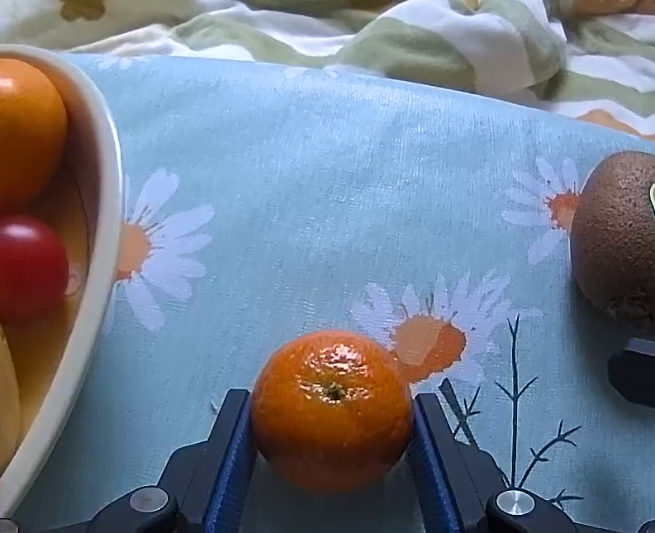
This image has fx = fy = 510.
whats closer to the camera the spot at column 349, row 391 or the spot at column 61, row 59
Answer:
the spot at column 349, row 391
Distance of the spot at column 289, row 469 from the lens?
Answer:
0.104 meters
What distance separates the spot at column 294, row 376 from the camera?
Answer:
0.104 meters
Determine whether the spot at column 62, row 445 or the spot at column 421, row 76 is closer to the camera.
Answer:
the spot at column 62, row 445
